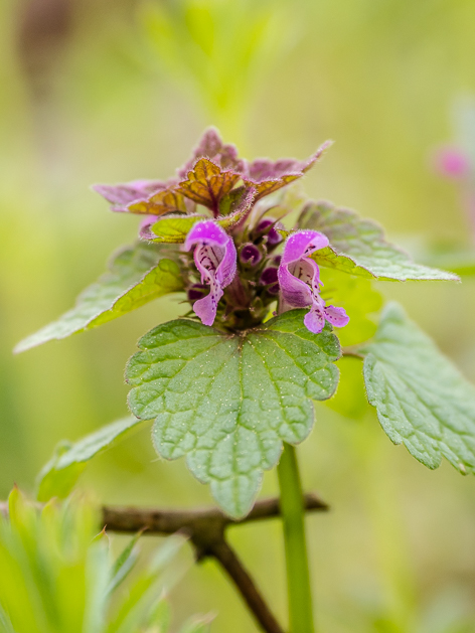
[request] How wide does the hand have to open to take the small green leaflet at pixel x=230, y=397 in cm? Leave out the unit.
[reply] 1.9
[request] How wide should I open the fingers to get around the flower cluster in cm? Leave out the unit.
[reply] 2.1
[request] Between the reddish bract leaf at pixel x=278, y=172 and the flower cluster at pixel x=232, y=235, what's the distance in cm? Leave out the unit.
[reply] 0.9
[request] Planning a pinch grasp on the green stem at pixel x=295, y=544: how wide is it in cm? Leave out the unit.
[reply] 0.2
